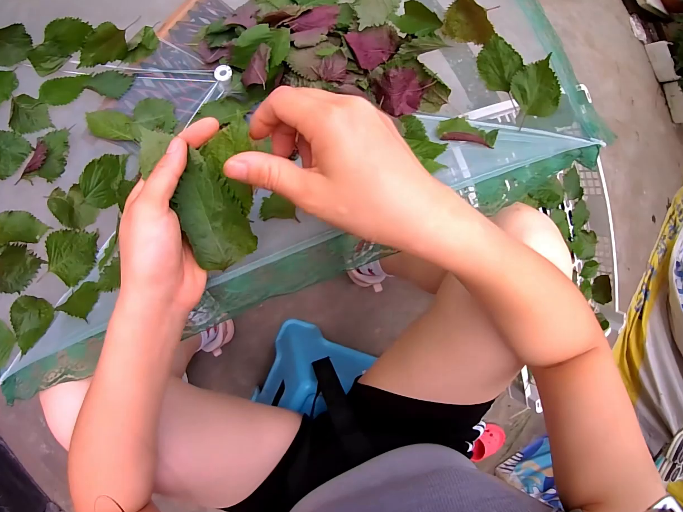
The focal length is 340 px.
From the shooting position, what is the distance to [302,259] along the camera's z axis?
260mm

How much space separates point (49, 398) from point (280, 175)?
30.0 centimetres

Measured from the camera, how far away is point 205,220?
0.232 m

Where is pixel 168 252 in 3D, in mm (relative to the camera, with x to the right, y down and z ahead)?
(-103, -3, 186)

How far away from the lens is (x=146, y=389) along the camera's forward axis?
195 mm

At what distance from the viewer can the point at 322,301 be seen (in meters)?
0.790

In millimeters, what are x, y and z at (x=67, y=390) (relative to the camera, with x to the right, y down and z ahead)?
(-251, 121, 221)

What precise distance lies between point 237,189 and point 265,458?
33.7 cm

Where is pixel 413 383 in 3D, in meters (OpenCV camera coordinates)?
(0.090, 0.154, 0.394)

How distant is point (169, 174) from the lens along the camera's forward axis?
0.192 meters

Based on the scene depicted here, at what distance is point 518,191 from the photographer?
0.608m

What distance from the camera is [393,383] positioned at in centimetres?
42.7

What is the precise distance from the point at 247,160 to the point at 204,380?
0.710 metres

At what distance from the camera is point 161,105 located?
15.55 inches

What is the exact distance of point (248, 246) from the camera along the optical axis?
23.9cm

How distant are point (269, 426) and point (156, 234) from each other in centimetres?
33.0

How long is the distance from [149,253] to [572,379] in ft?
1.111

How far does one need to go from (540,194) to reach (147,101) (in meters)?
0.699
